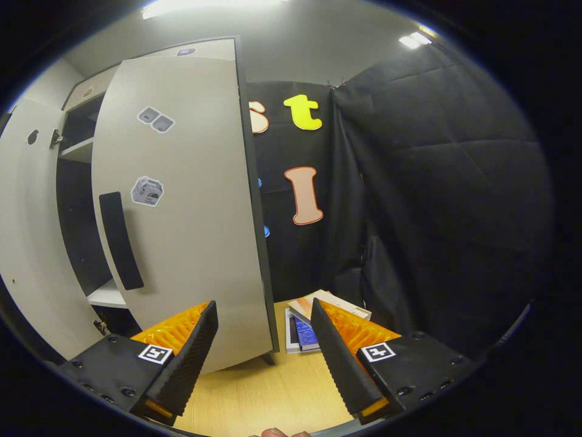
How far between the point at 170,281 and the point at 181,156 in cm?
22.1

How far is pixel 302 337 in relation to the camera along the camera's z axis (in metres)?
0.49

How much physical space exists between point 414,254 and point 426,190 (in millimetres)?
308

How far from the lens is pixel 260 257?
32.7 cm

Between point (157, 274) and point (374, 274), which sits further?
point (374, 274)

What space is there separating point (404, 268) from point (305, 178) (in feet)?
2.21

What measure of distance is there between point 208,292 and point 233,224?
139 mm

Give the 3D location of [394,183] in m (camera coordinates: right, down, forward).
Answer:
(0.456, -0.171, 0.741)

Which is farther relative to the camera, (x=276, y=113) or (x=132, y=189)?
(x=276, y=113)

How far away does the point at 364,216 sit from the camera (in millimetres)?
955

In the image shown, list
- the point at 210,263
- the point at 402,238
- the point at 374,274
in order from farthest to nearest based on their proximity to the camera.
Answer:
the point at 374,274 → the point at 402,238 → the point at 210,263

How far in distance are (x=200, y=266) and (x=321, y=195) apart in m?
0.76

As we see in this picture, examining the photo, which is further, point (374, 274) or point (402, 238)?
point (374, 274)

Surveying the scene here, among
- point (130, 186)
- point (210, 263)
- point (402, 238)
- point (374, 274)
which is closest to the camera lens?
point (130, 186)

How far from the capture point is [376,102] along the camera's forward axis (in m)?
0.67

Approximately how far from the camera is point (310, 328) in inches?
20.98

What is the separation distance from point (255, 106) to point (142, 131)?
0.76 metres

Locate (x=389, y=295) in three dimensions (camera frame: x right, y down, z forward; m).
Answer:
(0.524, 0.438, 0.824)

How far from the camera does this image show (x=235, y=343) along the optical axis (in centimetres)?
31.3

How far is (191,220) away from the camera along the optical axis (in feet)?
0.84

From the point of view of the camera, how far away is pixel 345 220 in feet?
3.17

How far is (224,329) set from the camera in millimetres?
297

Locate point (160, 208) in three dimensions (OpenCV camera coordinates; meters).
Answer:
(-0.185, -0.018, 0.228)
